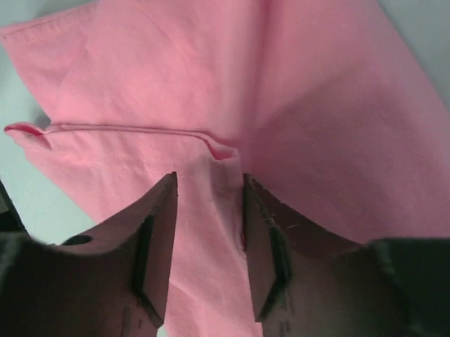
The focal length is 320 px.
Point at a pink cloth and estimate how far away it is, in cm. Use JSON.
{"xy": [220, 61], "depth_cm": 14.2}
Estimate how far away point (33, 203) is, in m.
0.244
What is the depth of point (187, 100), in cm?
15.8
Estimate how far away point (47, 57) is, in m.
0.192
